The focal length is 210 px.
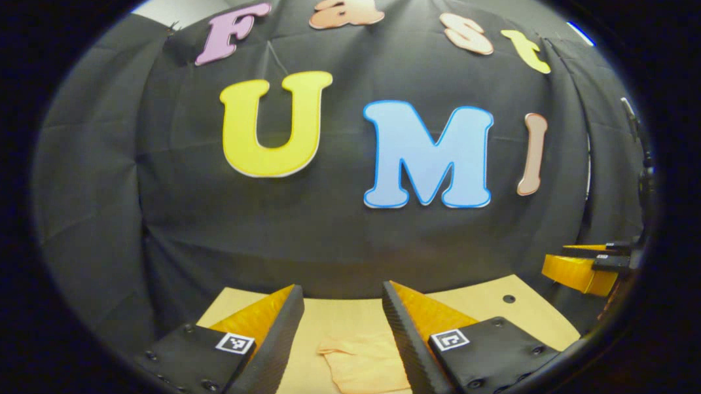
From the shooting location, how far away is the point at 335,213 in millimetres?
300

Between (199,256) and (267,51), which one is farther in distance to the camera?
(199,256)

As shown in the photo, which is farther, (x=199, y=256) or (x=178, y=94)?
(x=199, y=256)

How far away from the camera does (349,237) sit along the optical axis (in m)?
0.312

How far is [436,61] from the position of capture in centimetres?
25.6

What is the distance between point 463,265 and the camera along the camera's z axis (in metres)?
0.352

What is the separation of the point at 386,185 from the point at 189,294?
502 mm

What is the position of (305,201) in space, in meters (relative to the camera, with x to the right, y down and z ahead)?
(-0.064, 0.008, 0.292)

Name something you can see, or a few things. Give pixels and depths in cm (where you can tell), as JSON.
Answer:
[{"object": "worktop", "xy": [485, 294], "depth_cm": 32.9}, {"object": "table", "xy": [512, 313]}, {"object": "peach shirt", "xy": [364, 364]}]

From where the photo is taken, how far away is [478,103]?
0.276 meters

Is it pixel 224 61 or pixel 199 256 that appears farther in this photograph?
pixel 199 256

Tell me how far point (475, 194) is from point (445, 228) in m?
0.084

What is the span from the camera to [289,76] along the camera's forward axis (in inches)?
9.77

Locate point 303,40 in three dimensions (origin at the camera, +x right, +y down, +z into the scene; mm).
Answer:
(-70, -277, 233)

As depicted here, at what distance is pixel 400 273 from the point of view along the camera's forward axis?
33.8 cm

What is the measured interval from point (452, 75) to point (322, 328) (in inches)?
22.22

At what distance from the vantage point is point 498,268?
36.1cm

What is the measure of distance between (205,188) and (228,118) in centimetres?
13.4
